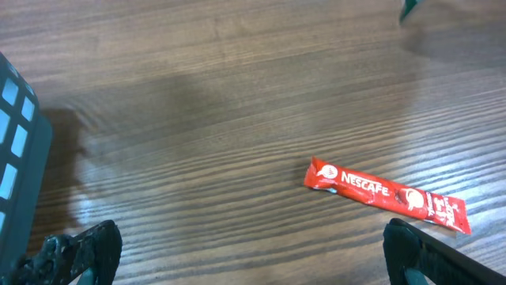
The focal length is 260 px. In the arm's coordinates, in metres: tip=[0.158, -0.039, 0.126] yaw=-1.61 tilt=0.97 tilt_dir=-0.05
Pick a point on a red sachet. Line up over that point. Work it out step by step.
Red sachet: at (431, 207)
Spot straight below the gripper: (248, 263)
Gap right in the picture ≈ 0.170 m
Gap up in the picture ≈ 0.050 m
Picture right, in the arm's axes = (cos(yaw), sin(yaw)) = (cos(-1.61), sin(-1.61)) = (-0.039, -0.999)
Picture up, in the arm's axes = (-sin(yaw), cos(yaw)) = (0.999, -0.039)
Move = gap right × picture right + gap up × picture up = 0.170 × (-0.039, -0.999) + 0.050 × (0.999, -0.039) = (0.043, -0.172) m
New position = tip + move = (0.158, -0.039) + (0.043, -0.172) = (0.201, -0.211) m
Distance to move = √(0.043² + (-0.172)²) = 0.177 m
Already lined up (within 0.02 m)? 0.177 ≥ 0.02, so no
